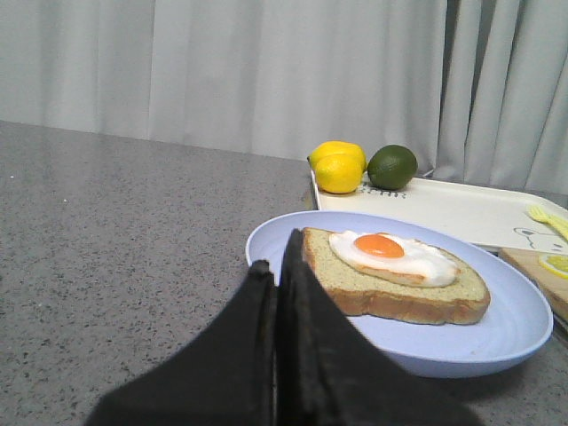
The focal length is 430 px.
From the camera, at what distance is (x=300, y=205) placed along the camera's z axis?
54.8cm

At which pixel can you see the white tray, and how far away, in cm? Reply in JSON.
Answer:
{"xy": [461, 209], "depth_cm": 62.3}

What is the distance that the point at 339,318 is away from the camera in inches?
3.50

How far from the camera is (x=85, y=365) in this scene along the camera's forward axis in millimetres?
239

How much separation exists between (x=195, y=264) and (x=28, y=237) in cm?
14.4

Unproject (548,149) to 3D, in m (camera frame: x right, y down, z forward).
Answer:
(0.484, -0.080, 0.808)

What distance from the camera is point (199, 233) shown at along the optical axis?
42.4cm

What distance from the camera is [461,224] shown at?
21.94 inches

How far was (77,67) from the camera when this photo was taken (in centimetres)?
73.3

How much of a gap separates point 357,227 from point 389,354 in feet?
0.684

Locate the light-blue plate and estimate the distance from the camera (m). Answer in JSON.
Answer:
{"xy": [497, 342], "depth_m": 0.301}

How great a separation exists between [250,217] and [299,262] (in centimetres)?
36.7

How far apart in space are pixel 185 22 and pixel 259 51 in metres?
0.127

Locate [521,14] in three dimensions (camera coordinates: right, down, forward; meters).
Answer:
(0.403, -0.304, 0.747)

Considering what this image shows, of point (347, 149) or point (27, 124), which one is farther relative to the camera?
point (27, 124)

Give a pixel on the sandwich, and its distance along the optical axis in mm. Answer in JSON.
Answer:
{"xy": [394, 275], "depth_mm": 320}

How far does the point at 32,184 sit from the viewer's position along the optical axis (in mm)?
492

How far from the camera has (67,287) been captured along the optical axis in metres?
0.308

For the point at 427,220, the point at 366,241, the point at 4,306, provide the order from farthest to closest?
the point at 427,220 → the point at 366,241 → the point at 4,306
